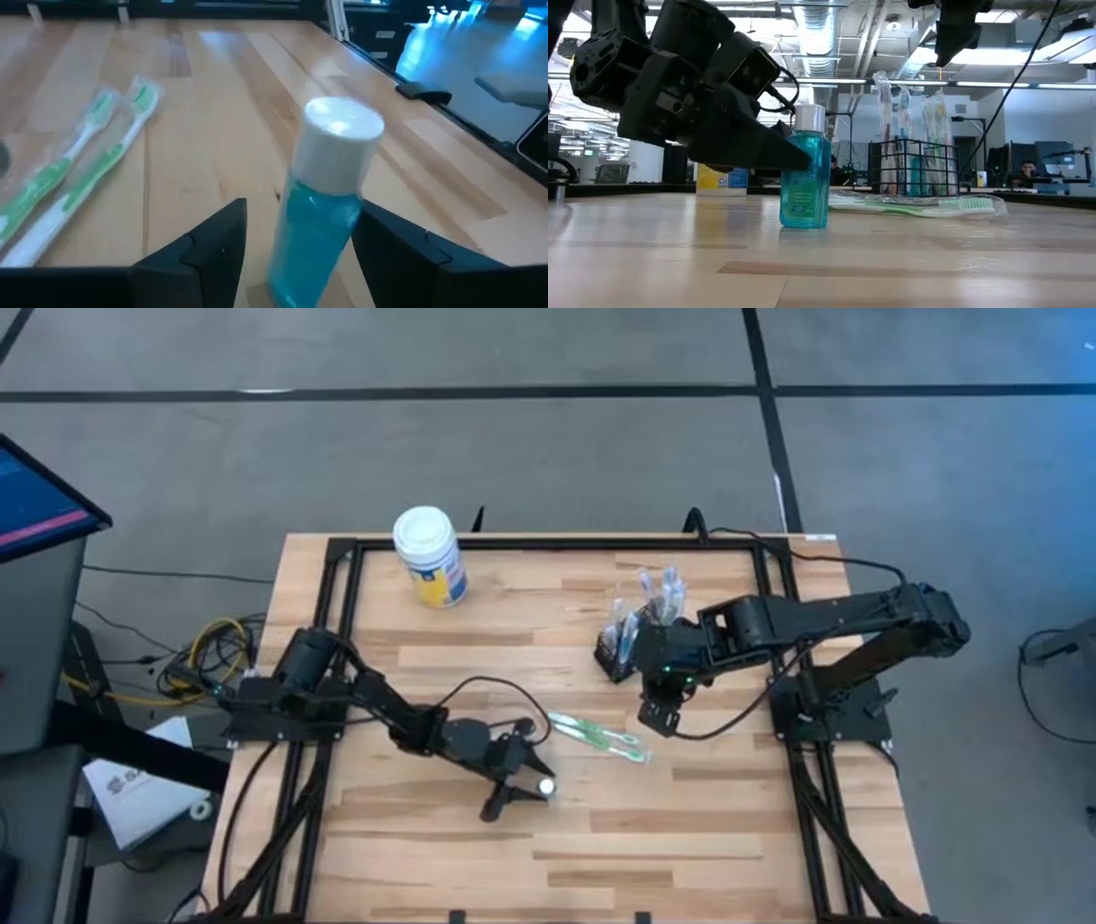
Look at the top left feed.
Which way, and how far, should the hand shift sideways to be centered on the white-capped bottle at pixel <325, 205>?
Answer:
0.4 cm right.
